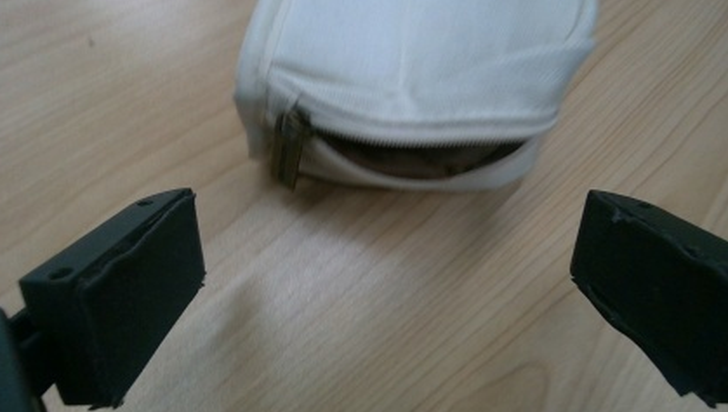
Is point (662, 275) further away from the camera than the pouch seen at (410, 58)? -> no
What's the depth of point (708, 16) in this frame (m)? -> 0.193 meters
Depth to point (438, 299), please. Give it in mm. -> 118 millimeters
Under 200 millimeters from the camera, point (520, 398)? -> yes
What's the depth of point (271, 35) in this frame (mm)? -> 114 millimeters
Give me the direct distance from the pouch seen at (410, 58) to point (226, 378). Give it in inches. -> 4.2 inches
